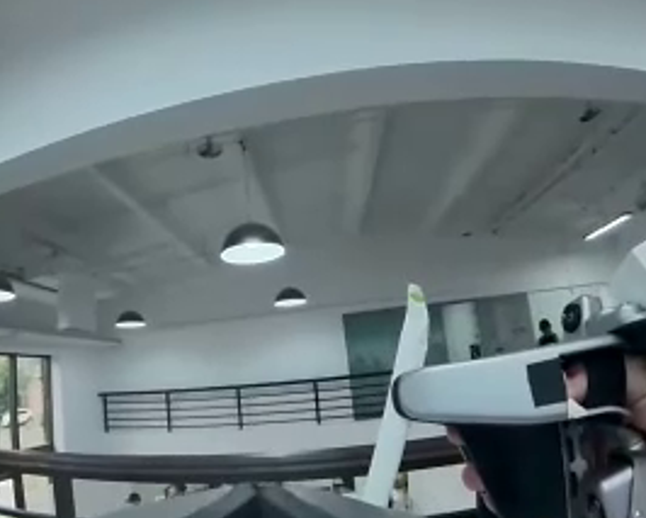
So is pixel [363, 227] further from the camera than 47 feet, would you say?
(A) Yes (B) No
B
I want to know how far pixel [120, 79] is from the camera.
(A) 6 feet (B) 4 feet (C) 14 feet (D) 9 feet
B
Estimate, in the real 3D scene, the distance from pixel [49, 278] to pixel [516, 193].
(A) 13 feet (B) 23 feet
B
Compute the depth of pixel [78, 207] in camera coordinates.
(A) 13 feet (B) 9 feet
A
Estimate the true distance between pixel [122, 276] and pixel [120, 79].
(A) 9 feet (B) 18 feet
B
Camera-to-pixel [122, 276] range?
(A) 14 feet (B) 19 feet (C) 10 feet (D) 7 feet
B
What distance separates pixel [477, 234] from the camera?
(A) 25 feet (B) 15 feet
A
